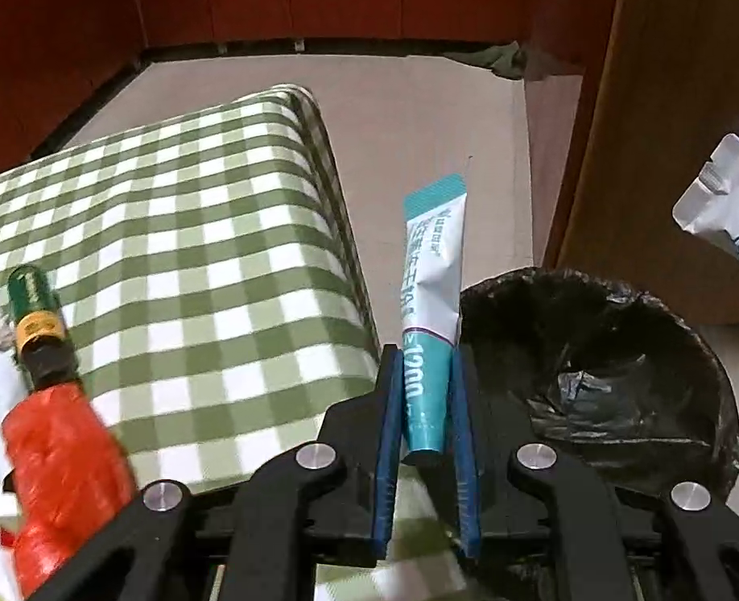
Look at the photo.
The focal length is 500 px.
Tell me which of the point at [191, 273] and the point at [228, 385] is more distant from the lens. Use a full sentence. Of the point at [191, 273] and the point at [228, 385], the more remote from the camera is the point at [191, 273].
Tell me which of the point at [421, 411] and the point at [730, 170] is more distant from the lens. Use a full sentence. Of the point at [421, 411] and the point at [730, 170], the more remote from the camera is the point at [730, 170].
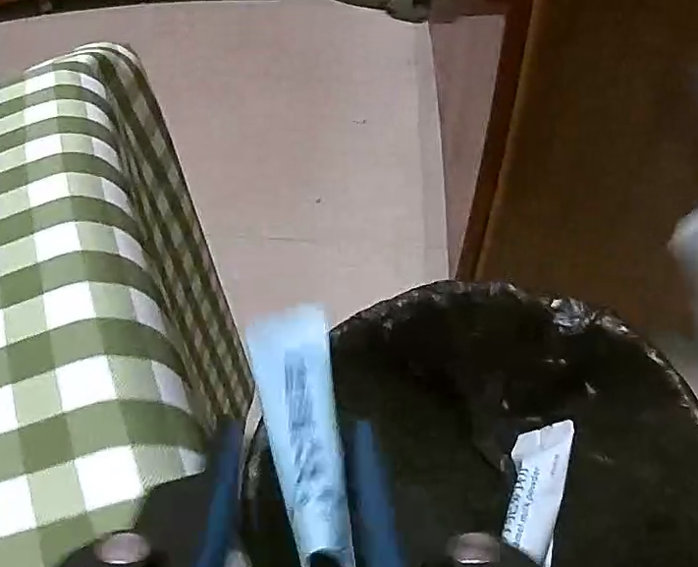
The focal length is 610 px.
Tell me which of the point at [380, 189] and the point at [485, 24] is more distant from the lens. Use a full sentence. Of the point at [380, 189] and the point at [485, 24], the more remote from the camera is the point at [380, 189].
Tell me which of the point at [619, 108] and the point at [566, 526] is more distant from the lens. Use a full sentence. Of the point at [619, 108] and the point at [566, 526], the more remote from the camera is the point at [619, 108].
